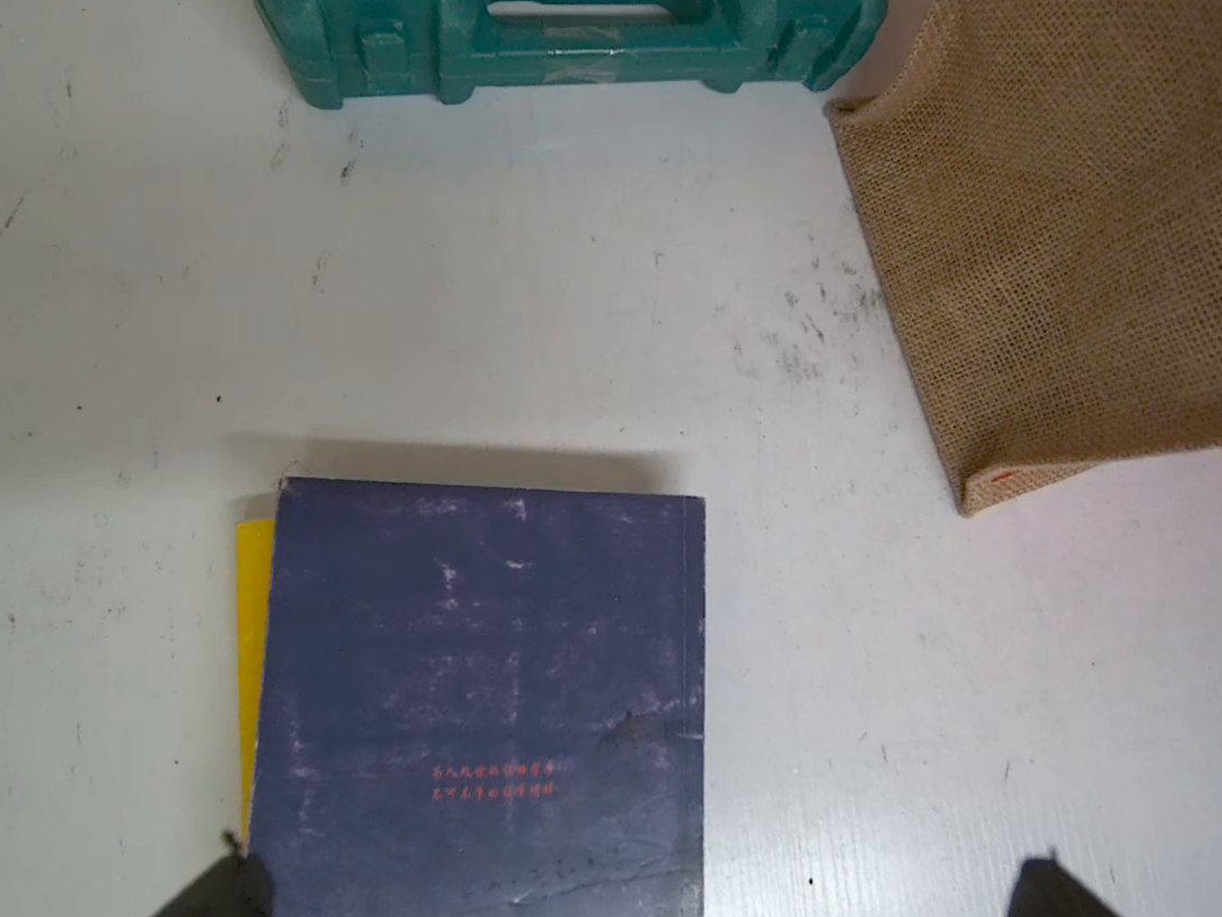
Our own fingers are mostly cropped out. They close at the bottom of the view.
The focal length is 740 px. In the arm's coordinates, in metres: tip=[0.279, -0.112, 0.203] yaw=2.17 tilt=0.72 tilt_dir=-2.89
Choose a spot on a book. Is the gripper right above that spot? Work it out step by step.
Book: at (477, 787)
Going straight down, the gripper lands at: (506, 739)
Offset right in the picture ≈ -0.010 m
Offset up in the picture ≈ -0.014 m
Picture right, in the arm's axes = (cos(yaw), sin(yaw)) = (cos(2.17), sin(2.17)) = (-0.564, 0.826)
Picture up, in the arm's axes = (-sin(yaw), cos(yaw)) = (-0.826, -0.564)
Move = offset right × picture right + offset up × picture up = -0.010 × (-0.564, 0.826) + (-0.014) × (-0.826, -0.564) = (0.017, 0.000) m
Target = tip + move = (0.279, -0.112) + (0.017, 0.000) = (0.296, -0.112) m
Length of the move = √(0.017² + 0.000²) = 0.017 m
Lined up (within 0.02 m)? 0.017 < 0.02, so yes
